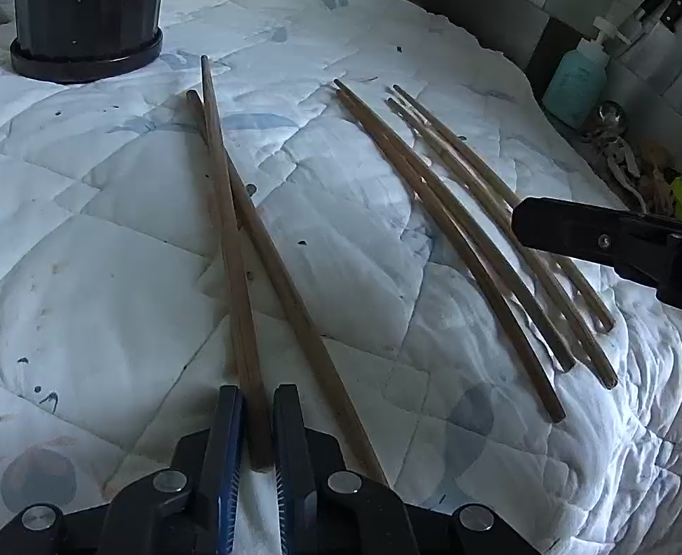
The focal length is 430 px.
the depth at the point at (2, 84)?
7.5 in
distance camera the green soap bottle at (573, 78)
18.6 in
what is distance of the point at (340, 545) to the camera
2.7 in
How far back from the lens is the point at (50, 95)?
7.8 in
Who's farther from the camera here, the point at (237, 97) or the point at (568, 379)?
the point at (237, 97)
